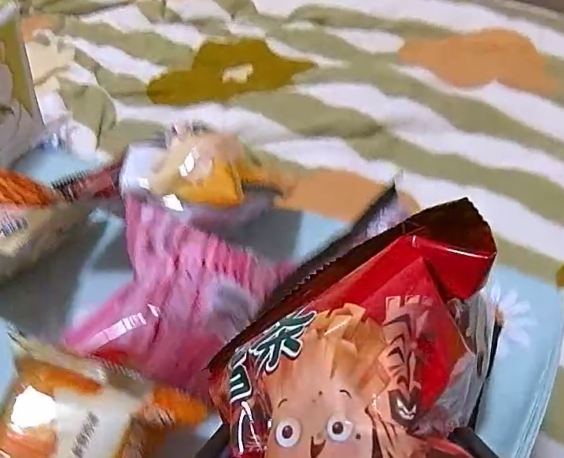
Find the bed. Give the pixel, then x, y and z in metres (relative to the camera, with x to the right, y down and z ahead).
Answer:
(492, 76), at (0.326, -0.250, 0.869)

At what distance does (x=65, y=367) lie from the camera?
0.778ft

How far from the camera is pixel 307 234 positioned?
37.1 cm

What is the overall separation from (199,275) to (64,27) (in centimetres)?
98.9

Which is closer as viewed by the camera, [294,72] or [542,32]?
[294,72]

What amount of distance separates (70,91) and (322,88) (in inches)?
15.07

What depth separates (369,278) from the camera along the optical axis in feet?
0.432

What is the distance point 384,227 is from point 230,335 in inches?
3.37

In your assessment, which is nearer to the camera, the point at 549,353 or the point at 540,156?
the point at 549,353

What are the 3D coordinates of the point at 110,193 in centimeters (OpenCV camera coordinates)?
(-9.6, -2.2, 31.8)

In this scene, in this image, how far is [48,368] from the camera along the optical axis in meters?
0.234

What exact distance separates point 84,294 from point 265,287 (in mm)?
130

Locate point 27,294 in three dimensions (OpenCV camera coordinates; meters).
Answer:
(-0.159, 0.036, 0.338)

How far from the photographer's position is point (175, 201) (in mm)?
307

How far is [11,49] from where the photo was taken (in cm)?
38.8

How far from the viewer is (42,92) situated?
873 mm

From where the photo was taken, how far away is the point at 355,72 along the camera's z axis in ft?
2.824

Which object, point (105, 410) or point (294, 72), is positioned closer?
point (105, 410)
